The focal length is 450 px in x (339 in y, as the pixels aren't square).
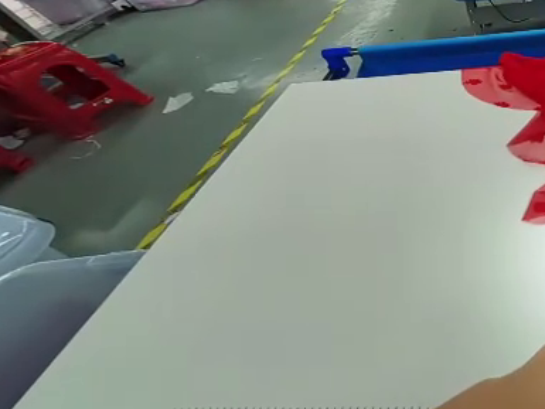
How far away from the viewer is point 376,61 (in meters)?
0.774

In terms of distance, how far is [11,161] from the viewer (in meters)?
3.068

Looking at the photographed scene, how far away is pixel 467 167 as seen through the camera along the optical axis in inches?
17.24

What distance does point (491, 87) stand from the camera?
0.522m

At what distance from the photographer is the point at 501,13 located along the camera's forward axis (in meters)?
1.750
